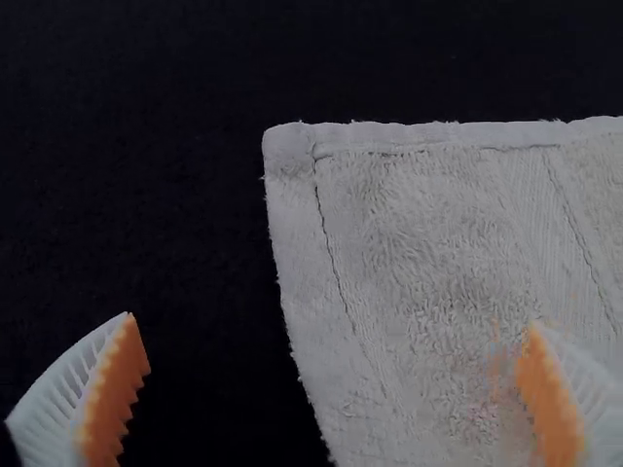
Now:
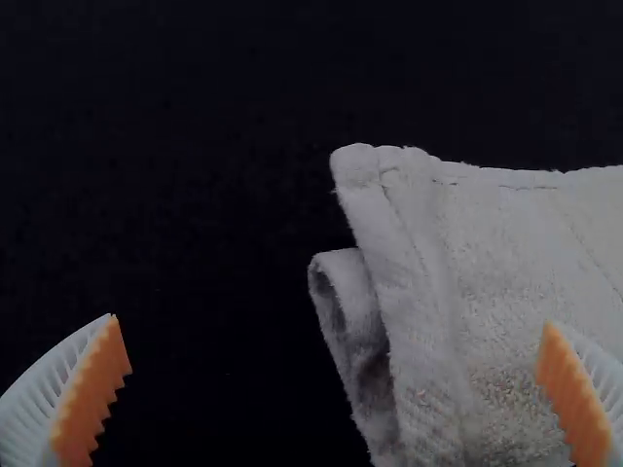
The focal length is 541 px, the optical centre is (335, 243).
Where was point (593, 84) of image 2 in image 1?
out of view
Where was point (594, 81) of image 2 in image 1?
out of view
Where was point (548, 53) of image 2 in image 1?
out of view
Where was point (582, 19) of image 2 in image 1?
out of view
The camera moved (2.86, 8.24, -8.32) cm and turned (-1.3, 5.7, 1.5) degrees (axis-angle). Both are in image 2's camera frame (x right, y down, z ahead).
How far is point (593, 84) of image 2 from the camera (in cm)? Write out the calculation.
Same point in image 1: out of view, so can't triangulate
Depth by eye ≈ 23.6 cm
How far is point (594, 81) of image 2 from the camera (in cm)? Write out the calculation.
Same point in image 1: out of view, so can't triangulate
Depth by eye ≈ 23.8 cm
